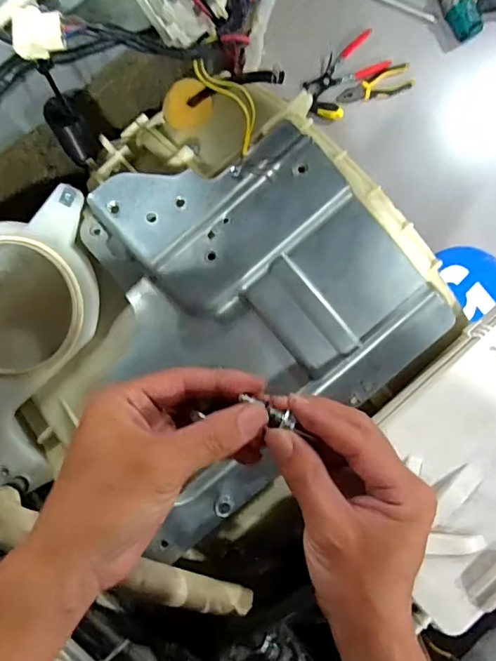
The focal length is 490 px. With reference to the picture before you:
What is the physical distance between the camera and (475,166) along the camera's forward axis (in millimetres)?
1183

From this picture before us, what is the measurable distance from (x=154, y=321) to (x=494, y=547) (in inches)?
12.11

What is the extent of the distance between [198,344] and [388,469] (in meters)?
0.20

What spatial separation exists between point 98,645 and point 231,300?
266mm

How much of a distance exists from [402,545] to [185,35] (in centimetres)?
34.7

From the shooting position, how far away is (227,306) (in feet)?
1.26

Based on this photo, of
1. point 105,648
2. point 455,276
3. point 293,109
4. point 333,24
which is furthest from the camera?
point 455,276

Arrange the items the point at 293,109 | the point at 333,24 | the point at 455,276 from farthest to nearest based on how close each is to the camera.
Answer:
the point at 455,276, the point at 333,24, the point at 293,109

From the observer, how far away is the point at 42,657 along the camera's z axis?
21.9cm

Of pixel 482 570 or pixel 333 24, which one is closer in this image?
pixel 482 570

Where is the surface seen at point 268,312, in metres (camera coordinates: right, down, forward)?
(0.016, -0.014, 0.383)

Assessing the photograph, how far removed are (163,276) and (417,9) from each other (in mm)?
959

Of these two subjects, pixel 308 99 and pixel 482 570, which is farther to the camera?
pixel 308 99

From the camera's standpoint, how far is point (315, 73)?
1006 mm

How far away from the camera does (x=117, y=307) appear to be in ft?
1.39

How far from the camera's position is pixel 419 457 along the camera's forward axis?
1.159ft

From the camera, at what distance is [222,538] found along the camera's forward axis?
0.42 metres

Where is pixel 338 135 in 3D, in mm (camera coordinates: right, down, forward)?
(192, -410, 1033)

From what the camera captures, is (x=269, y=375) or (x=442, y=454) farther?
(x=269, y=375)

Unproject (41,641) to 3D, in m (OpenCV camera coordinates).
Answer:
(-0.091, 0.136, 0.215)

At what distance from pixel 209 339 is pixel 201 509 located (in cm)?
13.4

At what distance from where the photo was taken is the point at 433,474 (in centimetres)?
35.2

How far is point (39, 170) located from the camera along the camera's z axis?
476 millimetres
